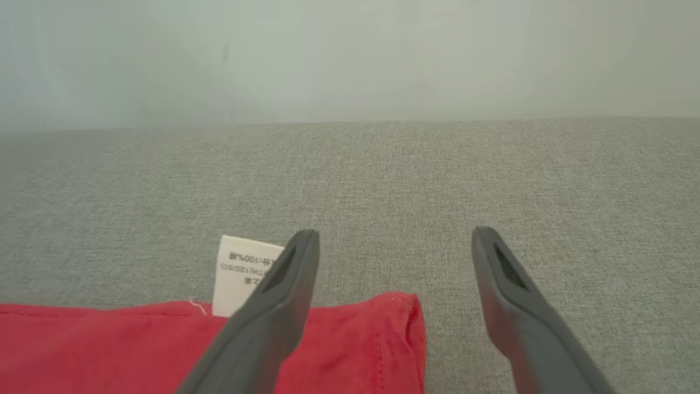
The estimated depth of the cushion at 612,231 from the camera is 0.180 meters.
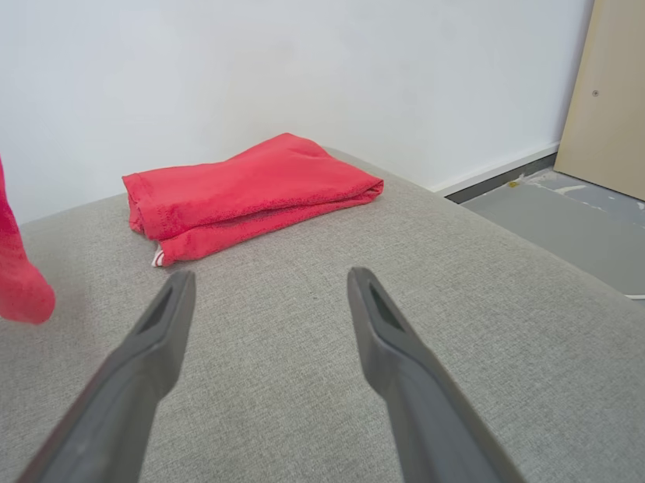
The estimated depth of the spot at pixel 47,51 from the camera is 0.473 meters.
